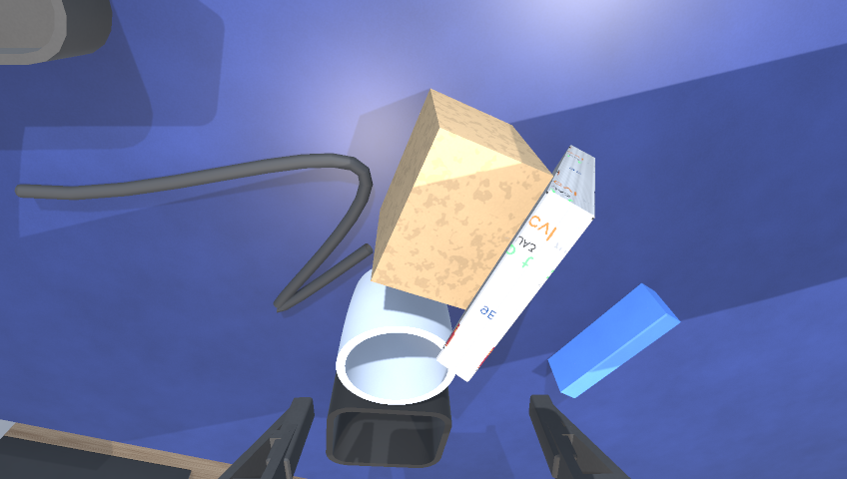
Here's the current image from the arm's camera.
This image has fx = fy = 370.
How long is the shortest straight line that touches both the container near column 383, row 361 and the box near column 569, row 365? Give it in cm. 9.1
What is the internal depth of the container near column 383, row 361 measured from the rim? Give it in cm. 4.8
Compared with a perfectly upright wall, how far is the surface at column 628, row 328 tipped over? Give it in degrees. 0
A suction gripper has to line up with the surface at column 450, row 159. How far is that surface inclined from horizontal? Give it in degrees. 0
